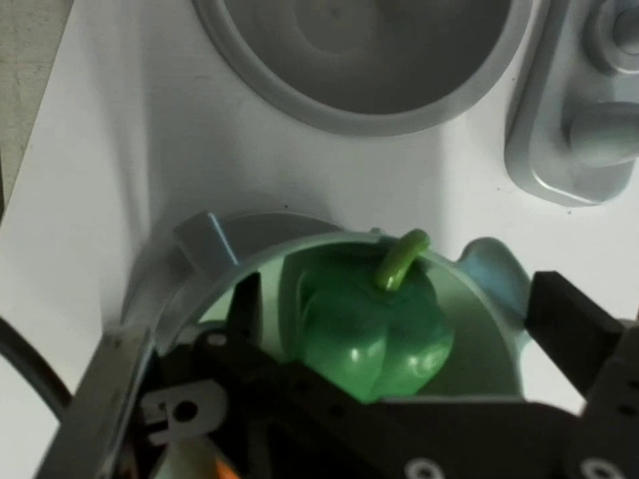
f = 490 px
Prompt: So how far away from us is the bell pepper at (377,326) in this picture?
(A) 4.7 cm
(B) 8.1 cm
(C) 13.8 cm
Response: C

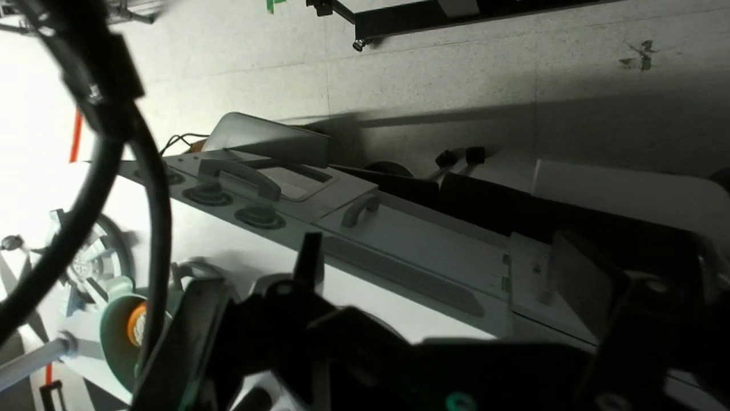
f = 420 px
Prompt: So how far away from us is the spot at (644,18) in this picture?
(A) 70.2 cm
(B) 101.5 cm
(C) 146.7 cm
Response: B

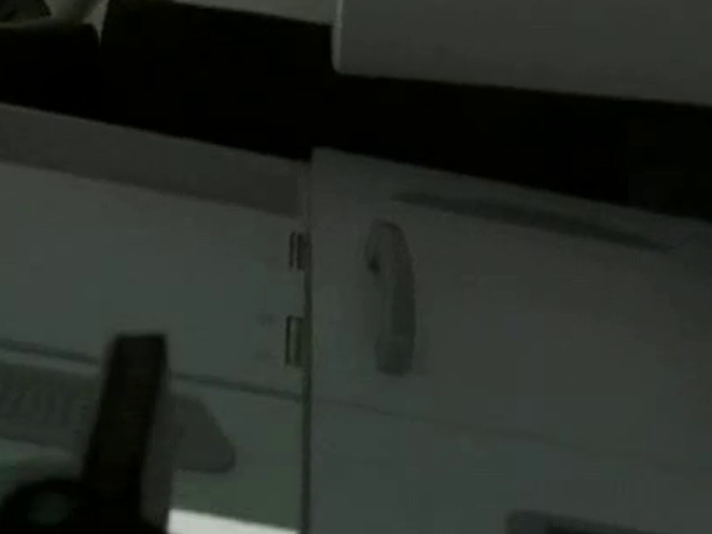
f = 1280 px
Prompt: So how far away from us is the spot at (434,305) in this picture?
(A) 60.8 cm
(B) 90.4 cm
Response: A

